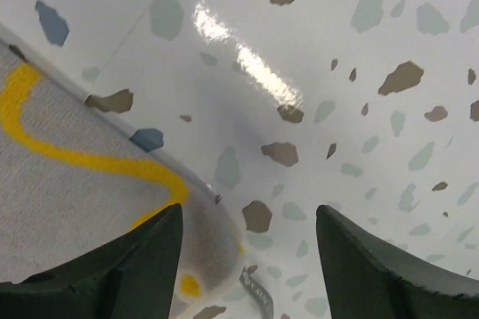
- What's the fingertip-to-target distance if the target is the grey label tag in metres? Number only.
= 0.086
